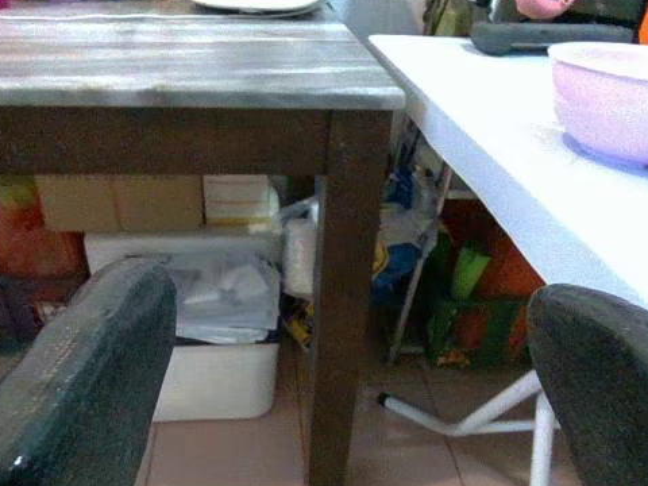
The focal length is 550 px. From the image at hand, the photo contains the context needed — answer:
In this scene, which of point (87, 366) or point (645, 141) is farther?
point (645, 141)

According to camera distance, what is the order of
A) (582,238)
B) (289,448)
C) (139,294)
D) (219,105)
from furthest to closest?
(289,448) > (219,105) > (582,238) > (139,294)

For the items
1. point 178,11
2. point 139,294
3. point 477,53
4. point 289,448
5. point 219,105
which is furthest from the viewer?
point 289,448

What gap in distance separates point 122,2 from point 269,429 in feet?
2.54

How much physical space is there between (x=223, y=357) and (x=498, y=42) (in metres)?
0.63

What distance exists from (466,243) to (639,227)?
74.1cm

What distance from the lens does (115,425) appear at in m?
0.07

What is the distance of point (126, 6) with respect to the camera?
2.753ft

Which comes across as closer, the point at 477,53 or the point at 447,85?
the point at 447,85

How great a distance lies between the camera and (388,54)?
0.68 metres

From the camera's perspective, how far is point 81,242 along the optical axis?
3.490 feet

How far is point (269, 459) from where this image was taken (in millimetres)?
956

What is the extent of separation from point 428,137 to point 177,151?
0.772 feet

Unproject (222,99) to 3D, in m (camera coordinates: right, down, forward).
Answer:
(-0.090, -0.127, 0.484)

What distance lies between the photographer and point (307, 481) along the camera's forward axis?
0.84 metres

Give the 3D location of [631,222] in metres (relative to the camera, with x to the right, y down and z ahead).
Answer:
(0.170, -0.012, 0.304)

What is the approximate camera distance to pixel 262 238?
1.04 metres

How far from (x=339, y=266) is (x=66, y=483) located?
562mm

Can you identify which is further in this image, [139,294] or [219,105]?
[219,105]

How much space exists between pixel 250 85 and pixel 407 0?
742 mm

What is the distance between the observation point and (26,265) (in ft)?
3.51

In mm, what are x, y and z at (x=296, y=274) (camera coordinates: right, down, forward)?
(-52, 58, 1008)

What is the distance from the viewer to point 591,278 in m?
0.27
